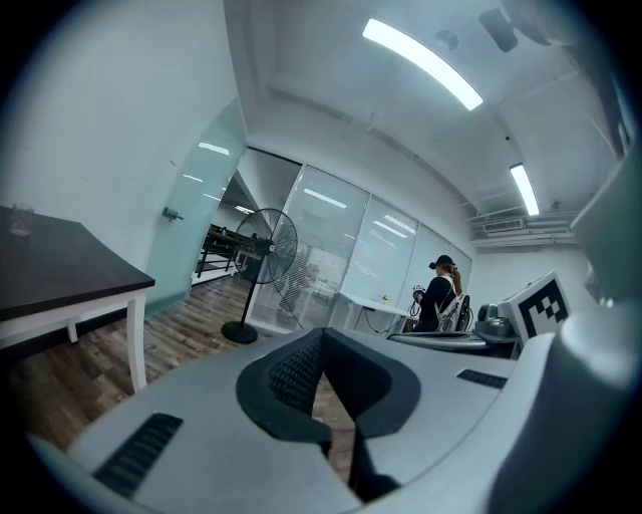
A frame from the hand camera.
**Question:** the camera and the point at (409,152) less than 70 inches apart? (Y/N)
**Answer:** N

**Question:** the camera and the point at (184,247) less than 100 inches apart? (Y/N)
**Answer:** Y

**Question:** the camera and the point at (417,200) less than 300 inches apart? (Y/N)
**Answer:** Y

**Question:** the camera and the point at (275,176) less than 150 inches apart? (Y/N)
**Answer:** Y

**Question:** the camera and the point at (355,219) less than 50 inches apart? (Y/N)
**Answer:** N

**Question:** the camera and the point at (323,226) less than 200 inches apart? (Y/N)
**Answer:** Y

